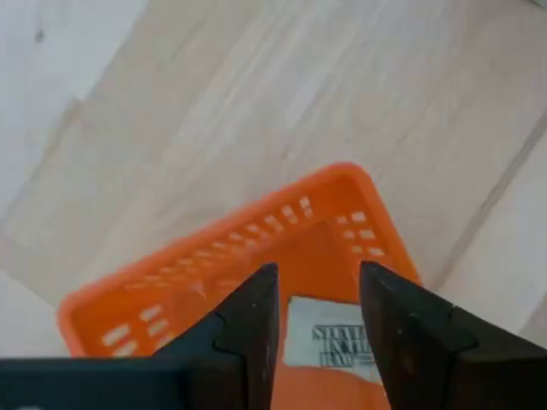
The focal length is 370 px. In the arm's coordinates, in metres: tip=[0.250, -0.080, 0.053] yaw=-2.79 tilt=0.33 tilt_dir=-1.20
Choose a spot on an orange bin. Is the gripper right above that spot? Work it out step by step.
Orange bin: pixel (316, 228)
Where the gripper would land: (305, 248)
Error right in the picture ≈ 0.005 m
Error up in the picture ≈ 0.010 m
Picture right, in the arm's axes = (cos(yaw), sin(yaw)) = (cos(-2.79), sin(-2.79)) = (-0.939, -0.344)
Picture up, in the arm's axes = (-sin(yaw), cos(yaw)) = (0.344, -0.939)
Move = error right × picture right + error up × picture up = 0.005 × (-0.939, -0.344) + 0.010 × (0.344, -0.939) = (-0.001, -0.011) m
Target = tip + move = (0.250, -0.080) + (-0.001, -0.011) = (0.249, -0.091) m
Distance to move = √((-0.001)² + (-0.011)²) = 0.011 m
Lined up (within 0.02 m)? 0.011 < 0.02, so yes
